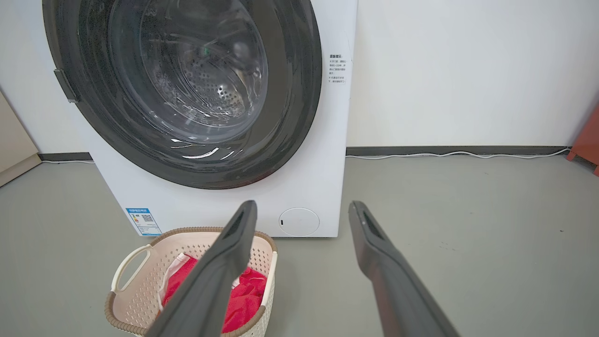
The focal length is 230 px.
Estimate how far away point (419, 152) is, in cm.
92.5
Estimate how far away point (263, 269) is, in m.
0.49
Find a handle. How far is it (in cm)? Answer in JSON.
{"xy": [144, 248], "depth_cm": 46.2}
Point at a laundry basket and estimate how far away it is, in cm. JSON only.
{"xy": [132, 301], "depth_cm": 41.7}
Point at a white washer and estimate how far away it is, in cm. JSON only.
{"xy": [204, 81], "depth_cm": 44.4}
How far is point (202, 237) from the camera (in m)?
0.51
